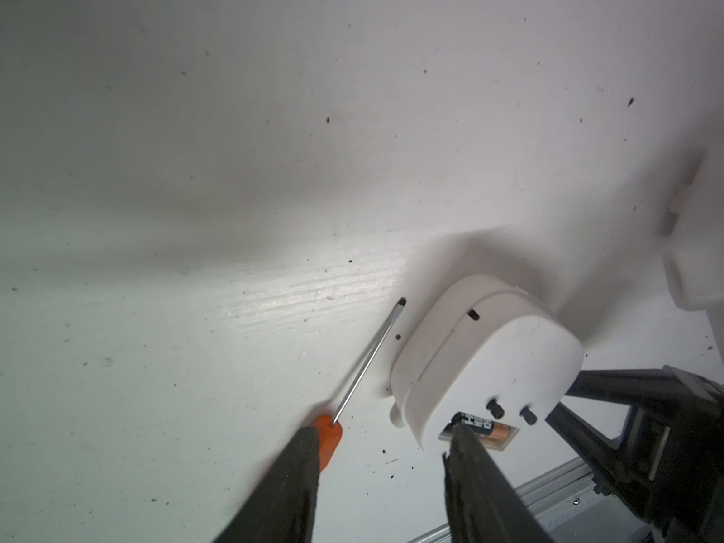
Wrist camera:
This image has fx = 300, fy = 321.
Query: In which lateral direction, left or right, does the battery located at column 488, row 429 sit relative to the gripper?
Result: Right.
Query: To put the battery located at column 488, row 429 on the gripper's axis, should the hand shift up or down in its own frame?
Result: Down.
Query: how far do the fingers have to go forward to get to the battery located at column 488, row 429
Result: 4.5 centimeters.
